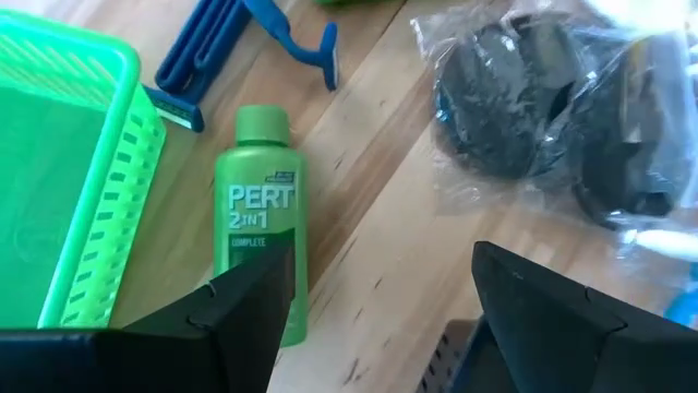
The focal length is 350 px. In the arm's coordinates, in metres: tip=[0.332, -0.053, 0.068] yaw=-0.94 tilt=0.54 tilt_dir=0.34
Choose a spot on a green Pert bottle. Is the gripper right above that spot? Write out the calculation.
Green Pert bottle: pixel (259, 223)
Where the gripper would land: (353, 260)
Offset right in the picture ≈ -0.042 m
Offset up in the picture ≈ 0.016 m
Picture right, in the arm's axes = (cos(yaw), sin(yaw)) = (cos(-0.94), sin(-0.94)) = (0.590, -0.808)
Picture up, in the arm's axes = (-sin(yaw), cos(yaw)) = (0.808, 0.590)
Move = offset right × picture right + offset up × picture up = -0.042 × (0.590, -0.808) + 0.016 × (0.808, 0.590) = (-0.012, 0.043) m
New position = tip + move = (0.332, -0.053) + (-0.012, 0.043) = (0.320, -0.010) m
Length of the move = √((-0.012)² + 0.043²) = 0.045 m
Lined up (within 0.02 m)? 0.045 ≥ 0.02, so no
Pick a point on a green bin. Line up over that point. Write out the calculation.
Green bin: pixel (65, 186)
Where the gripper would land: (353, 260)
Offset right in the picture ≈ -0.129 m
Offset up in the picture ≈ 0.034 m
Picture right, in the arm's axes = (cos(yaw), sin(yaw)) = (cos(-0.94), sin(-0.94)) = (0.590, -0.808)
Picture up, in the arm's axes = (-sin(yaw), cos(yaw)) = (0.808, 0.590)
Move = offset right × picture right + offset up × picture up = -0.129 × (0.590, -0.808) + 0.034 × (0.808, 0.590) = (-0.049, 0.124) m
New position = tip + move = (0.332, -0.053) + (-0.049, 0.124) = (0.283, 0.071) m
Length of the move = √((-0.049)² + 0.124²) = 0.133 m
Lined up before the move (within 0.02 m)? 0.133 ≥ 0.02, so no
